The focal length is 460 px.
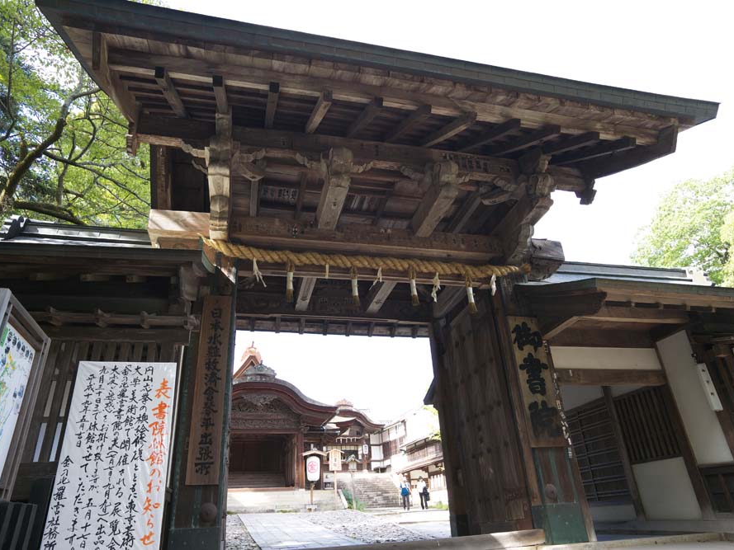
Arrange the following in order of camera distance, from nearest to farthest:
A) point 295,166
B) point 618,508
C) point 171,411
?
1. point 171,411
2. point 295,166
3. point 618,508

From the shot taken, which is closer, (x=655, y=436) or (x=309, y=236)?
(x=309, y=236)

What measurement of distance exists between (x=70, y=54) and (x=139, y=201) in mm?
4808

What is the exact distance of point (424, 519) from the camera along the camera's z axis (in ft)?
48.2

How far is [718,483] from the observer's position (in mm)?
7180

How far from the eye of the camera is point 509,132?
18.4 feet

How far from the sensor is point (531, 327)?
7065 mm

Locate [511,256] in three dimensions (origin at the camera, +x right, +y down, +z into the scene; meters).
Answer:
(2.16, -0.28, 6.88)

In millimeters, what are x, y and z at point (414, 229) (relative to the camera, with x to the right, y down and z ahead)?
(684, -663, 6690)

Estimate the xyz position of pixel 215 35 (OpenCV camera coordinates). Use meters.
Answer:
(-1.42, -2.25, 4.28)

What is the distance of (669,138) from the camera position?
585 cm

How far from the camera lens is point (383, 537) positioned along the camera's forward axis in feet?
29.8

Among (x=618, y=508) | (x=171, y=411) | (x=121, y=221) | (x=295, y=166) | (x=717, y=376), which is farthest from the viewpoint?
(x=121, y=221)

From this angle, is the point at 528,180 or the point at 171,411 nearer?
the point at 171,411

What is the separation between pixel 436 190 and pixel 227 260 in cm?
291

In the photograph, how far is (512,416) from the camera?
21.4 feet

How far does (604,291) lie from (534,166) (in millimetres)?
2046

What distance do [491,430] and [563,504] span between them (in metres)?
1.36

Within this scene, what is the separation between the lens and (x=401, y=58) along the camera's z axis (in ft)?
15.5

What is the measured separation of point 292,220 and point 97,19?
318cm

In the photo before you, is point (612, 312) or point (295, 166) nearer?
point (295, 166)

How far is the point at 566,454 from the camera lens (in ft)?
20.8

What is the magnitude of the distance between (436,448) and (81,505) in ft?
85.8
